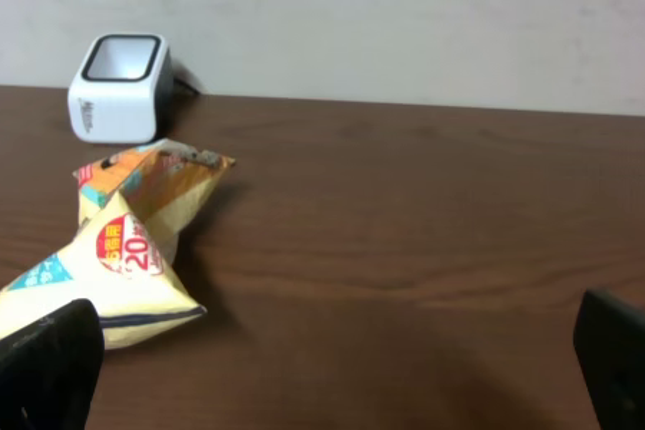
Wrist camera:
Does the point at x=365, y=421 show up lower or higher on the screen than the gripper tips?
The point at x=365, y=421 is lower in the image.
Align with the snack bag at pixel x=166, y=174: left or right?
Looks like left.
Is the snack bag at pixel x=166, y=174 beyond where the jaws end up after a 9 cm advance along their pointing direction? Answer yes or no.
Yes
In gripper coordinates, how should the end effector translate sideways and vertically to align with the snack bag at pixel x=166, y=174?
It's 11.0 cm left and 6.0 cm down in the gripper's frame.
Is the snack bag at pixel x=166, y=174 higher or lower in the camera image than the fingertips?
In the camera image, the snack bag at pixel x=166, y=174 appears higher than the fingertips.
